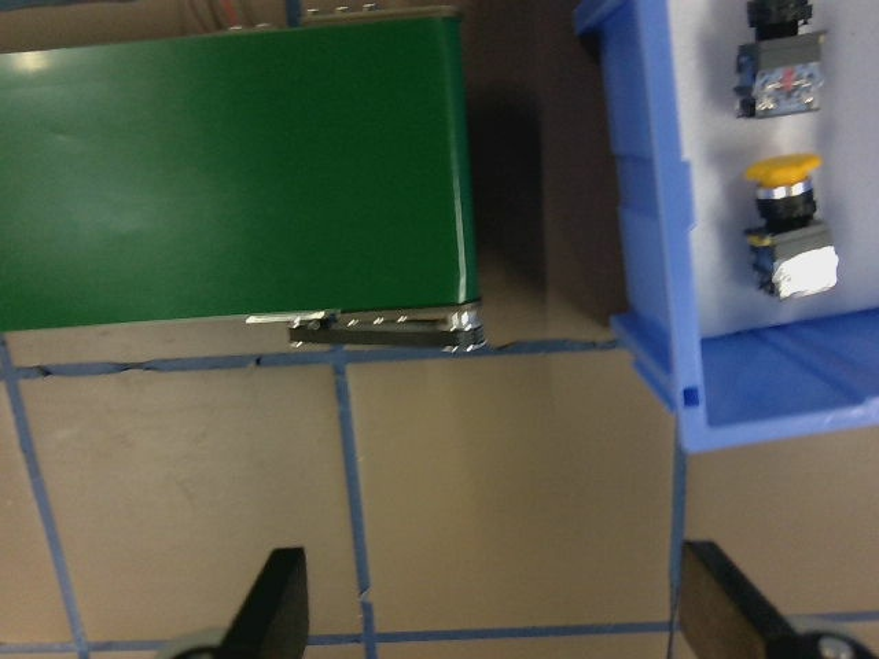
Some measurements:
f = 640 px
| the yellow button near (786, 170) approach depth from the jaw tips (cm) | 21.8 |
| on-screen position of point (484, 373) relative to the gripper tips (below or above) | above |
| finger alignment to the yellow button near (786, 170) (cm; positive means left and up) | -18.3, +12.5 |
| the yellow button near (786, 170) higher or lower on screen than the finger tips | higher |
